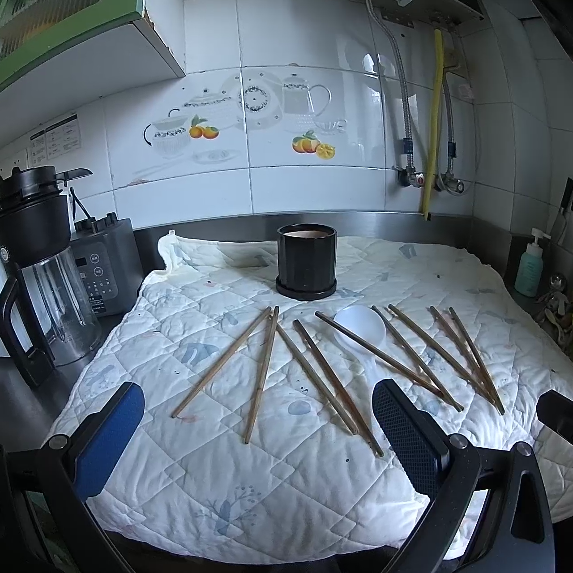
In standard image coordinates, is the x value of the blender jug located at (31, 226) greater than half the image width? no
Which half of the photo, right or left, would you crop off to get rid of the blender jug? left
